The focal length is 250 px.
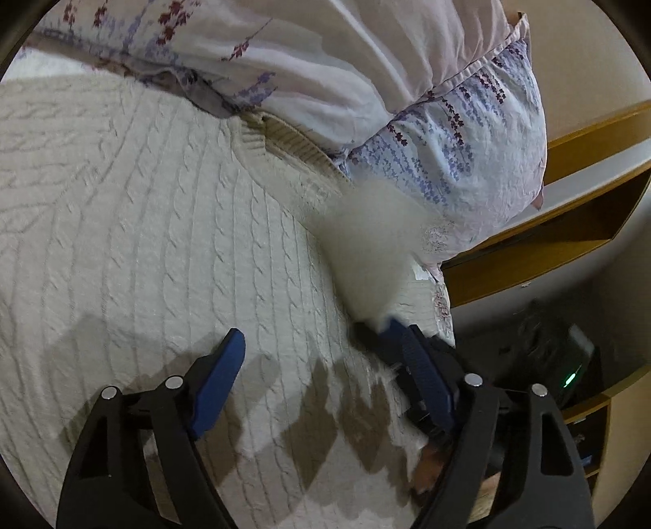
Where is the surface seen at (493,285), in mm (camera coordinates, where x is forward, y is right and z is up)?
(1443, 1168, -146)

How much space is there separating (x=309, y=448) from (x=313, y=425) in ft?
0.06

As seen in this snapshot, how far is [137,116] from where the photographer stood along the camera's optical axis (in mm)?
102

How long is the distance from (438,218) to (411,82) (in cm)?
24.5

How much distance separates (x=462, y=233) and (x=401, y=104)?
11.49 inches

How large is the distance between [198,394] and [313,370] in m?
0.11

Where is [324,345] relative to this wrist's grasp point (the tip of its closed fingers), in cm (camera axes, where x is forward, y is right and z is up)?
(5.0, 0.1, -2.6)

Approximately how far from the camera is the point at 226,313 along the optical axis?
0.12 meters

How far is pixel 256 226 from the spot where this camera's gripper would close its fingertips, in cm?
8.4

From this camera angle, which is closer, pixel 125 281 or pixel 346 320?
pixel 125 281

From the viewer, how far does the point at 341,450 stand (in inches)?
5.82

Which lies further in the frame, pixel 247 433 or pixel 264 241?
pixel 264 241

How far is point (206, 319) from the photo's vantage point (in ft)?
0.37

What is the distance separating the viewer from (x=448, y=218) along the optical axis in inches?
15.41

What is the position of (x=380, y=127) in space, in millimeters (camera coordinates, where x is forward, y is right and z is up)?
(251, 64, 157)

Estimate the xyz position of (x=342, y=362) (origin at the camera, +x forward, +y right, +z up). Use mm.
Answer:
(188, 14, -78)

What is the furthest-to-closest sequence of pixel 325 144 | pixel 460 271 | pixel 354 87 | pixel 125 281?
pixel 460 271
pixel 325 144
pixel 354 87
pixel 125 281

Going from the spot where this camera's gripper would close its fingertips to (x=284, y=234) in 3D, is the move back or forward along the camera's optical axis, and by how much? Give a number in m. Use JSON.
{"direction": "forward", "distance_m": 0.057}

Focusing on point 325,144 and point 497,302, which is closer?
point 325,144

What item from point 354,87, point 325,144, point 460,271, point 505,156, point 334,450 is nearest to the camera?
point 334,450

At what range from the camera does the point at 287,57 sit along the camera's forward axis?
0.13 m

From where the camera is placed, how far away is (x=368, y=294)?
0.19m

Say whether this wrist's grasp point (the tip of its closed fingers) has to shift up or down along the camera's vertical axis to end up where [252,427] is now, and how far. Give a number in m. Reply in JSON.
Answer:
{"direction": "down", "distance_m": 0.052}

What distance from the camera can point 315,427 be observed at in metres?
0.14

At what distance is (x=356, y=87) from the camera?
177 millimetres

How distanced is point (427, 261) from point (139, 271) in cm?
51.8

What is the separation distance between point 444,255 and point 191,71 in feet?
1.72
